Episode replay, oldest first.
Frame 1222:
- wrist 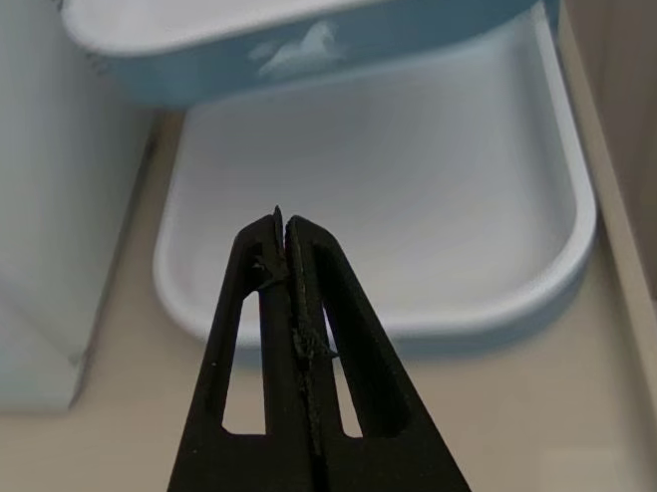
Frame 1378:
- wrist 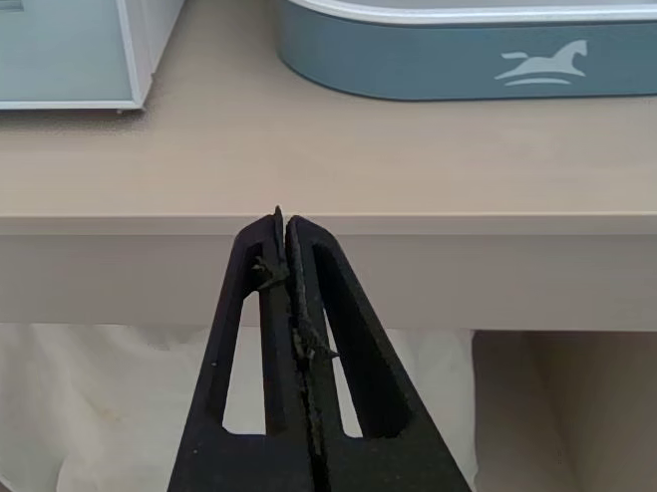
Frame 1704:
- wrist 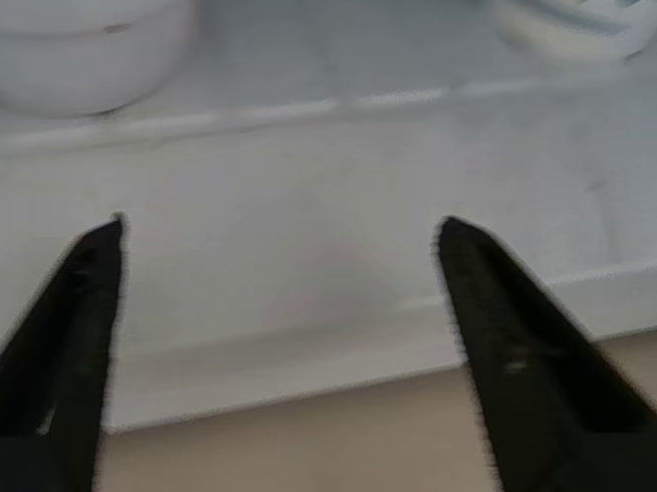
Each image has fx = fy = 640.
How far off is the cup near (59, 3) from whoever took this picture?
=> 4.9 inches.
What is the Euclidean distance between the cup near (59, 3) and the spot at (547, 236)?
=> 4.8 inches.
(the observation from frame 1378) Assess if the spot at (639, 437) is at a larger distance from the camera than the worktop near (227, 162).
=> Yes.
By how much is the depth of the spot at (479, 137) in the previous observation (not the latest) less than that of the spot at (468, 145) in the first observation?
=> 7.6 inches.
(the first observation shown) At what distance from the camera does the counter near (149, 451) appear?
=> 20.1 inches.
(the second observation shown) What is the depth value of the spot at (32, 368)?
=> 23.2 inches.
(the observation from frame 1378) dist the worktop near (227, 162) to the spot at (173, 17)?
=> 7.0 inches.
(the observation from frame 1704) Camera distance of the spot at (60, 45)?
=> 5.3 inches.
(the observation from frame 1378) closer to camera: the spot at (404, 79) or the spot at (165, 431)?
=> The spot at (404, 79).
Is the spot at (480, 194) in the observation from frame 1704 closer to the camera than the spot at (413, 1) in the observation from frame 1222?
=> Yes.
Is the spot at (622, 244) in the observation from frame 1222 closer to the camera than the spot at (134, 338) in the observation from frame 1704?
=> No.
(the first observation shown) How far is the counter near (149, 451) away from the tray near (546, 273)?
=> 13.1 inches.
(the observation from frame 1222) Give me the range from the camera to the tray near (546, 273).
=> 18.3 inches.
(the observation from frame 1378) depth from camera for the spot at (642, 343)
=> 26.5 inches.
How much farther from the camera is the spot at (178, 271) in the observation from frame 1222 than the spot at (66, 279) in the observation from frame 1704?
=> 18.2 inches.
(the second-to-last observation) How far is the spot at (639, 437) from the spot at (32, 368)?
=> 23.5 inches.
